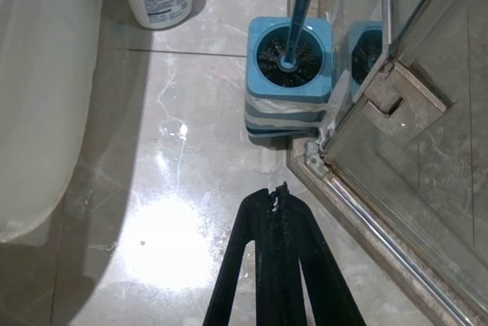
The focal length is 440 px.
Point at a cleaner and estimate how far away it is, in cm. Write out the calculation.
Location: (156, 2)
Edge pixels: (130, 6), (192, 6)
Size in the image = 192 - 130 = 62 px
Actual size ~ 9.0 cm
Distance from the camera = focal length * actual size / size in the image = 440 * 9.0 / 62 = 63.9 cm
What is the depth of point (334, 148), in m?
0.52
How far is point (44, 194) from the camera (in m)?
0.59
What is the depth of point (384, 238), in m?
0.58
